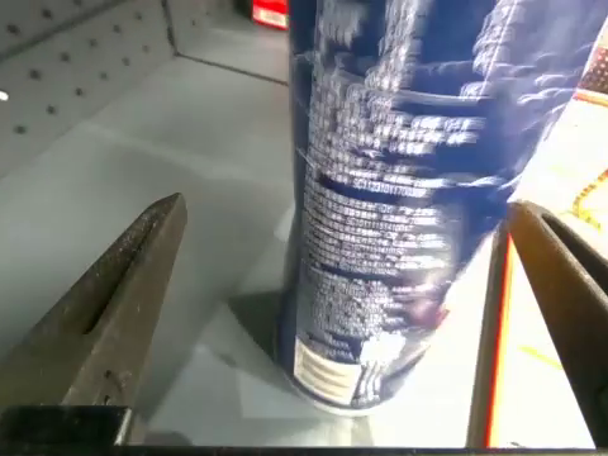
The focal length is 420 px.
* **the point at x=288, y=373 depth estimate:** 171 millimetres
* **the point at x=450, y=207 observed depth:** 85 millimetres
* **camera-to-standing canister at x=403, y=190 distance:** 82 millimetres
* **the board at x=74, y=190 camera distance:** 248 millimetres
* **3D dist the standing canister at x=403, y=190 to the board at x=74, y=190:** 227 millimetres
* **the point at x=380, y=299 depth:** 108 millimetres
* **closest to lens, the point at x=584, y=360 or the point at x=378, y=304:** The point at x=584, y=360
* **range to the point at x=257, y=76:** 333 millimetres
